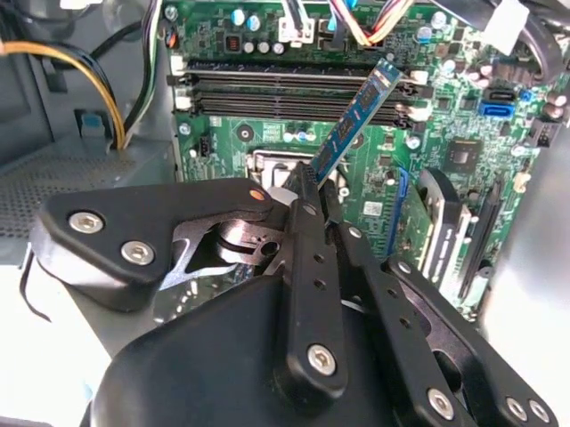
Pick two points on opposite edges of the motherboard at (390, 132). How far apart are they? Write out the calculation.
Actual size ~ 25.8 cm
Edge pixels: (167, 24), (522, 197)
Size in pixels = sqrt((522 - 167)**2 + (197 - 24)**2) = 395 px
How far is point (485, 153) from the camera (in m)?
0.23
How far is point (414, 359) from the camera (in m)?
0.08
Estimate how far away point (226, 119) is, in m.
0.24
